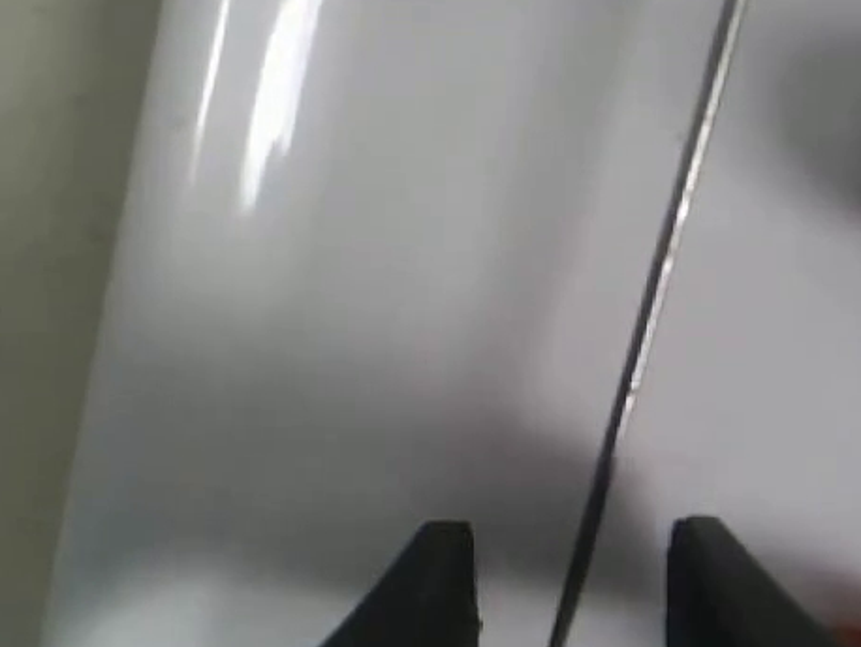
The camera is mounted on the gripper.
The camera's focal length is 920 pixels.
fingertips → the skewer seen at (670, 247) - 5 cm
